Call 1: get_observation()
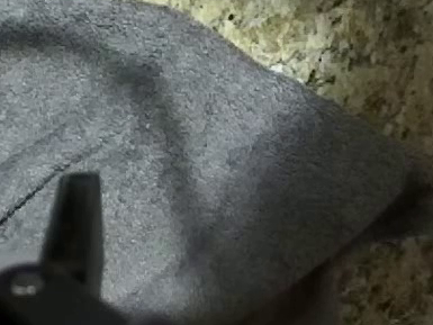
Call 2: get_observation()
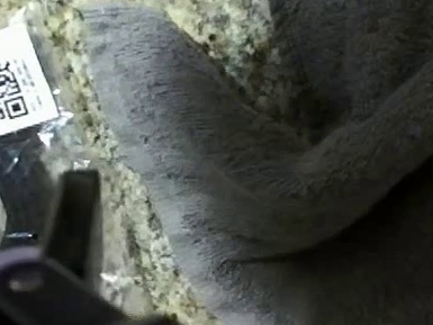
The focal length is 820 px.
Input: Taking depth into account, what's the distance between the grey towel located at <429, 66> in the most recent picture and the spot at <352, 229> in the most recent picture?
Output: 3.5 inches
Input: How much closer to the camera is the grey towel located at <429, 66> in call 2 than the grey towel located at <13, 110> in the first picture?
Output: 4.3 inches
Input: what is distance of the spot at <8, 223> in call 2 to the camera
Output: 16.5 inches
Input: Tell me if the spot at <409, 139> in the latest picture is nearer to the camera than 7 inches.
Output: No
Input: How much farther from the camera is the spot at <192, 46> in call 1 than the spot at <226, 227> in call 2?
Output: 2.7 inches
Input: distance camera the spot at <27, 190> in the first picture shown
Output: 18.8 inches
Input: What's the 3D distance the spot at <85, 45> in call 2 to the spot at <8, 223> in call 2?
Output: 3.9 inches
